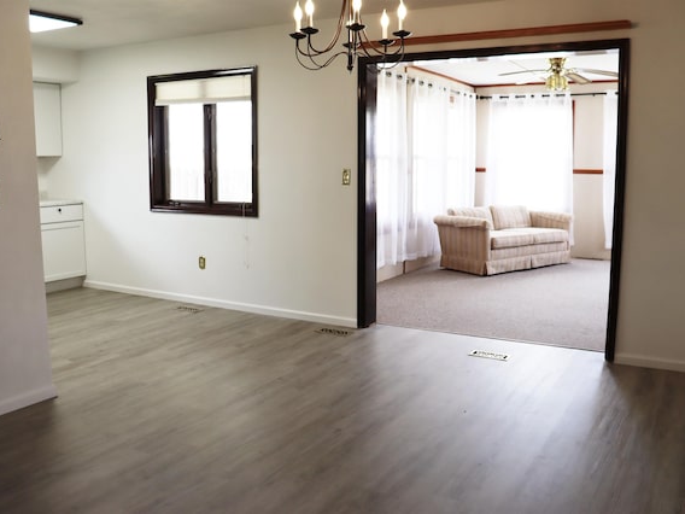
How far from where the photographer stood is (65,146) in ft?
22.3

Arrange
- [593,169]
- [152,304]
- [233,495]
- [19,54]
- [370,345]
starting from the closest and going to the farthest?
[233,495]
[19,54]
[370,345]
[152,304]
[593,169]

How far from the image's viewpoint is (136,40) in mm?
5965

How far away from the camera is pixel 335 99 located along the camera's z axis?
5156mm

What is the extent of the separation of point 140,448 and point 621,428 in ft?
7.60

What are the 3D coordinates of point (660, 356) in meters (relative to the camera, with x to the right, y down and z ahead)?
(2.03, 0.64, 4.25)

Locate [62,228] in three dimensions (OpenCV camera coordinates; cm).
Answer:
(-277, -28, 656)

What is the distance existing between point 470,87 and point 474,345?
222 inches

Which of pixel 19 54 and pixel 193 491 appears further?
pixel 19 54

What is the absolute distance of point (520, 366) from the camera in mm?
4279

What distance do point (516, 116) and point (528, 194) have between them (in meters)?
1.12

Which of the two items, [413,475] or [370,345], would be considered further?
[370,345]

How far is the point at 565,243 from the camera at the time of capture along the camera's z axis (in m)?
8.52

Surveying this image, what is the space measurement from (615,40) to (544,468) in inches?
108

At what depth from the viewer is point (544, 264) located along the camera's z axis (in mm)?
8294

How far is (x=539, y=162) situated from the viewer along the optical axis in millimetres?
9232

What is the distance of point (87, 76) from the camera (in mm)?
6492

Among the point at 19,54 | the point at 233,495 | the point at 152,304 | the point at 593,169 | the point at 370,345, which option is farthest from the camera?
the point at 593,169

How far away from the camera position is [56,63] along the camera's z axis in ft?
20.8

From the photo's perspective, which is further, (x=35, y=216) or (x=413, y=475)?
(x=35, y=216)

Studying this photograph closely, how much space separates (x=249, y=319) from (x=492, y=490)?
3242 mm

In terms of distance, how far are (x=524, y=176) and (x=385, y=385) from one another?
6180 mm

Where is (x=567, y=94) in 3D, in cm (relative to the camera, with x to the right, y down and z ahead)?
(308, -222, 909)
